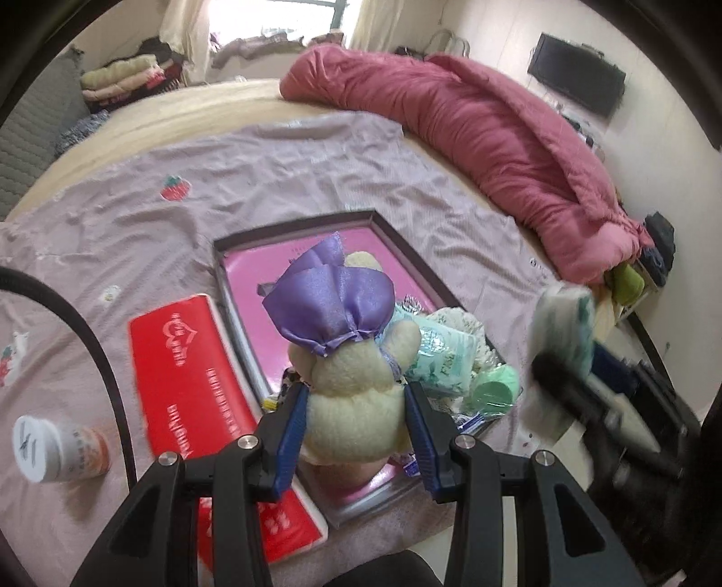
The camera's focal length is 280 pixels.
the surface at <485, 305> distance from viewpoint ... 33.7 cm
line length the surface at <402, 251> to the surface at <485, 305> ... 13.1 cm
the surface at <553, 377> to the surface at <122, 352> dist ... 35.2 cm
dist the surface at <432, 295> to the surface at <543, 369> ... 22.9 cm
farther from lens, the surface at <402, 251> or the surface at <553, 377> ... the surface at <402, 251>
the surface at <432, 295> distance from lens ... 32.9 cm
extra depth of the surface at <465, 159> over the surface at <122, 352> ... 39.0 cm
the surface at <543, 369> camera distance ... 10.6 cm
